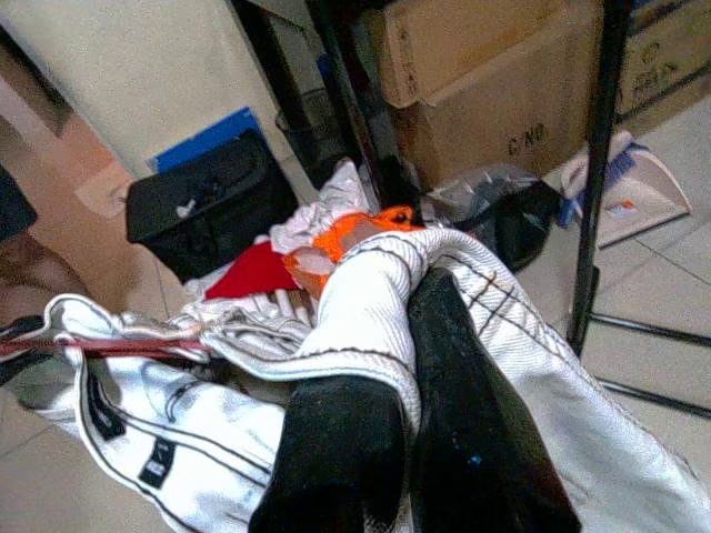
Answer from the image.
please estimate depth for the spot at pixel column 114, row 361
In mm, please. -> Roughly 290mm from the viewpoint.
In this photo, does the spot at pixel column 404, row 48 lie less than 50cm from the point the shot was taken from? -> No.
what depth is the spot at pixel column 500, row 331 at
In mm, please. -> Approximately 108mm.
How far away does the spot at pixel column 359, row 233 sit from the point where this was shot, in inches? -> That's 35.0in.
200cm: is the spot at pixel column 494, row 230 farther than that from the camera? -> No.
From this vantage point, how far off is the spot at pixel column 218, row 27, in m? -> 1.312m.
